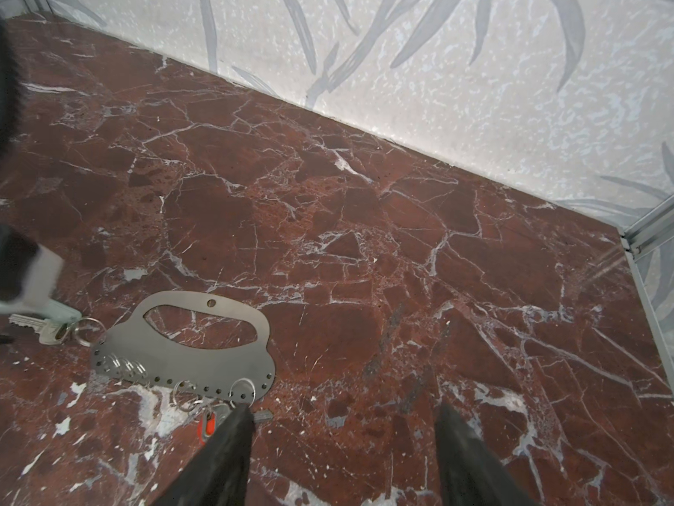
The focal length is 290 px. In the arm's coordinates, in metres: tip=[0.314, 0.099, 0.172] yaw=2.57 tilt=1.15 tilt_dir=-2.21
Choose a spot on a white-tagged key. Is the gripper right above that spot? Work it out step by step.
White-tagged key: at (46, 328)
Where the gripper would land: (306, 466)
Gap right in the image ≈ -0.226 m
Gap up in the image ≈ 0.089 m
Image right, in the arm's axes = (cos(yaw), sin(yaw)) = (cos(2.57), sin(2.57)) = (-0.841, 0.541)
Image up, in the arm's axes = (-sin(yaw), cos(yaw)) = (-0.541, -0.841)
Move = gap right · image right + gap up · image up = -0.226 · (-0.841, 0.541) + 0.089 · (-0.541, -0.841) = (0.142, -0.197) m
New position = tip + move = (0.314, 0.099) + (0.142, -0.197) = (0.456, -0.098) m
Distance to move = √(0.142² + (-0.197)²) = 0.243 m
Lined up (within 0.02 m)? 0.243 ≥ 0.02, so no
